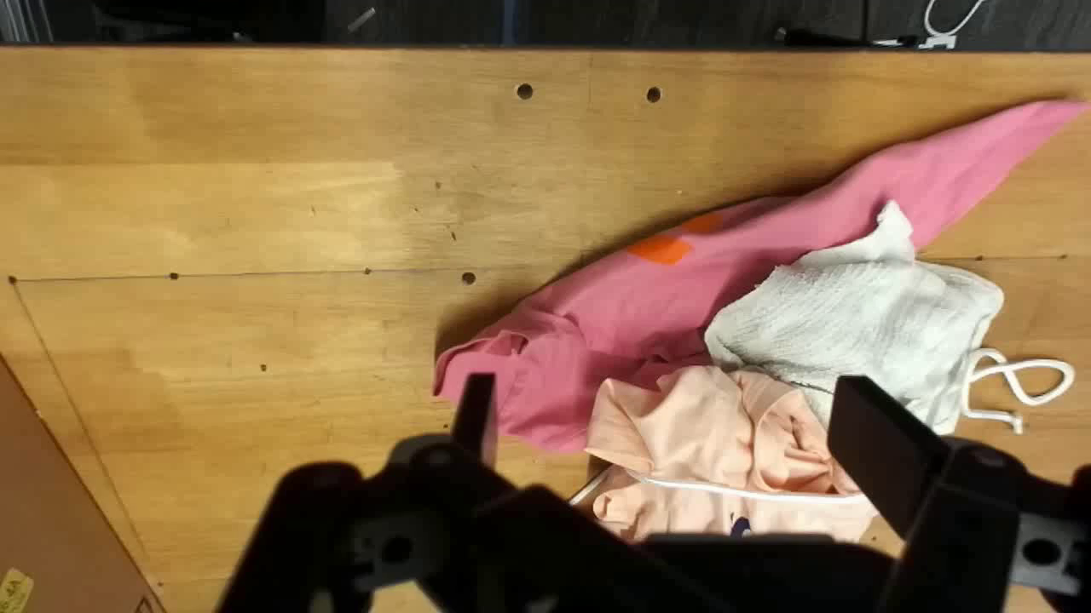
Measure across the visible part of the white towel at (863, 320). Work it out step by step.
Physical size ≈ 13.2 cm
Opposite edges: (813, 409), (909, 240)
Size in pixels = √((909 - 813)² + (409 - 240)²) = 194 px
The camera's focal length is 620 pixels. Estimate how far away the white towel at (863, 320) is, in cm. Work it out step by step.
Distance from the camera = focal length · physical size / size in pixels = 620 · 13.2 / 194 = 42.2 cm
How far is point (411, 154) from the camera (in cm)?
39.7
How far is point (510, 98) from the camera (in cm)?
38.4
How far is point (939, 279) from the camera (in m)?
0.442
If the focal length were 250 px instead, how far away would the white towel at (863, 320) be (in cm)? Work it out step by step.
Distance from the camera = focal length · physical size / size in pixels = 250 · 13.2 / 194 = 17.0 cm
